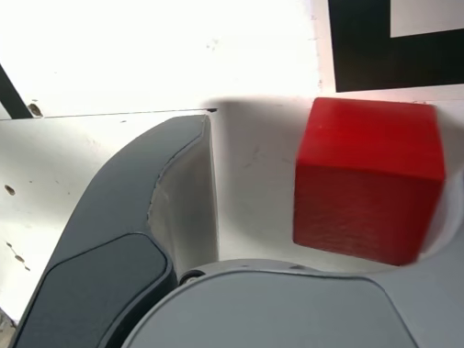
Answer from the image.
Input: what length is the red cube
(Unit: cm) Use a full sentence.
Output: The estimate for the length of the red cube is 5.4 cm.
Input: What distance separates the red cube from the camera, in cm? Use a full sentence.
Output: By my estimate, the red cube is 9.9 cm from the camera.
